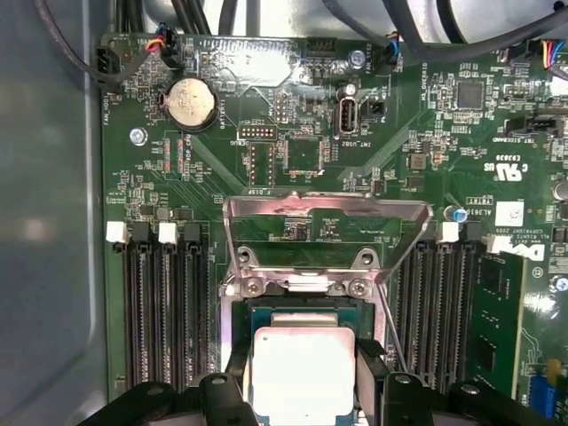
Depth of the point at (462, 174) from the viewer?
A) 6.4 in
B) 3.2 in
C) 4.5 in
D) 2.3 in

A) 6.4 in

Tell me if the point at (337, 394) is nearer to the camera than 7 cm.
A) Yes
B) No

B) No

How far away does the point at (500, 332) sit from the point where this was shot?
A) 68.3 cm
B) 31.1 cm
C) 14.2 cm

C) 14.2 cm

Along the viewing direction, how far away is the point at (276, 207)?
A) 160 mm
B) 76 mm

A) 160 mm

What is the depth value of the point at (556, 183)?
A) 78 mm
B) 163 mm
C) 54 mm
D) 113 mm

B) 163 mm

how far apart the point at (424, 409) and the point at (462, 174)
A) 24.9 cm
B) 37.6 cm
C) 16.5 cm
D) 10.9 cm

D) 10.9 cm

